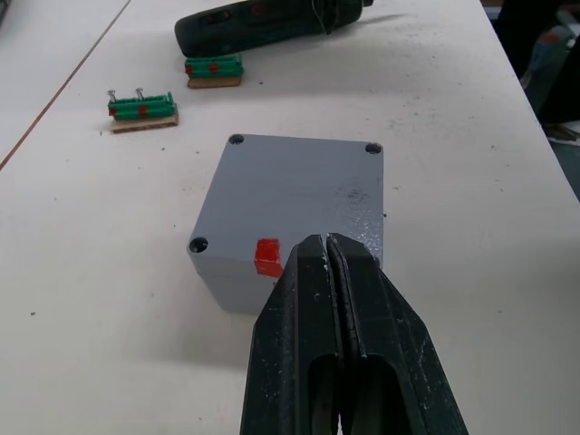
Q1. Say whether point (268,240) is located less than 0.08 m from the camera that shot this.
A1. No.

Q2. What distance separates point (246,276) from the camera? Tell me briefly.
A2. In camera coordinates, point (246,276) has a depth of 0.14 m.

